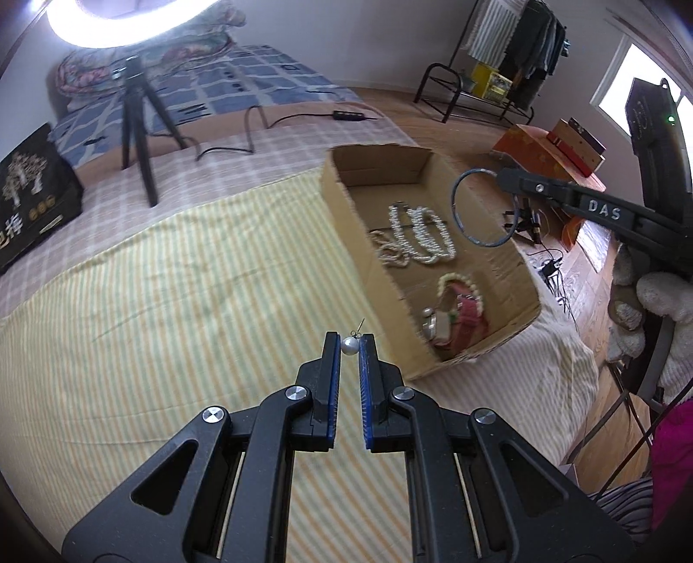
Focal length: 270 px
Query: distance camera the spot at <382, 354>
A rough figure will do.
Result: Depth: 232 mm.
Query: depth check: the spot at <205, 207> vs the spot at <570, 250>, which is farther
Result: I'd go with the spot at <570, 250>.
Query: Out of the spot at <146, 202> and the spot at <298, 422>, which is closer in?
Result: the spot at <298, 422>
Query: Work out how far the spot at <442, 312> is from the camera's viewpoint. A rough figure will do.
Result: Somewhere near 252 mm.
